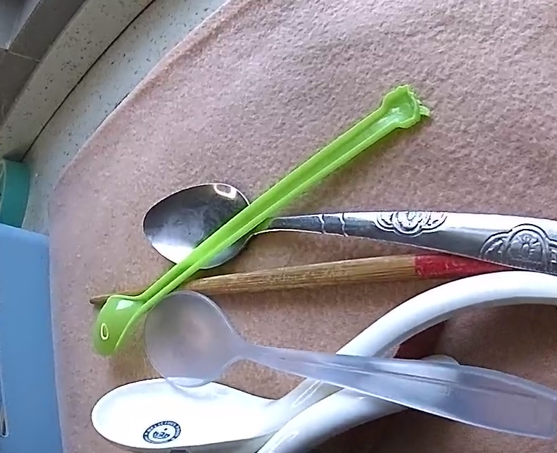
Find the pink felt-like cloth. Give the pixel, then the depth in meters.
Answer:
(488, 36), 0.114 meters

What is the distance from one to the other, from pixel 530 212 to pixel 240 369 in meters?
0.11

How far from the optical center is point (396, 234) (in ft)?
0.38

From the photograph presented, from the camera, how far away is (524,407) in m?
0.08

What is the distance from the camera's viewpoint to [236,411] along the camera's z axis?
0.13 m

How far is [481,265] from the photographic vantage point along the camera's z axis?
0.10 m

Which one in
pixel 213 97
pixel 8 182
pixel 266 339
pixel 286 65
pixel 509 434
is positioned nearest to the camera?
pixel 509 434

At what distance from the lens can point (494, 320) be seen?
9.7cm

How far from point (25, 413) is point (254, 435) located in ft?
0.60

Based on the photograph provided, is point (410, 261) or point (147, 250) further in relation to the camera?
point (147, 250)

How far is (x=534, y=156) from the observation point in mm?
100

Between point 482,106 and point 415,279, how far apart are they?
2.11 inches

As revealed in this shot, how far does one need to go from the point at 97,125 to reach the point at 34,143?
0.17 m

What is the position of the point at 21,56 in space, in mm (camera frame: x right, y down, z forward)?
(-243, -190, 360)

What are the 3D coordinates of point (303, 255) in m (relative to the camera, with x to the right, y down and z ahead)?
(0.008, 0.009, 0.140)

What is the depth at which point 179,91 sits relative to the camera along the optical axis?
20.6cm

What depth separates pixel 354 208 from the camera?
0.13 m

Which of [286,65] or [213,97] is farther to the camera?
[213,97]
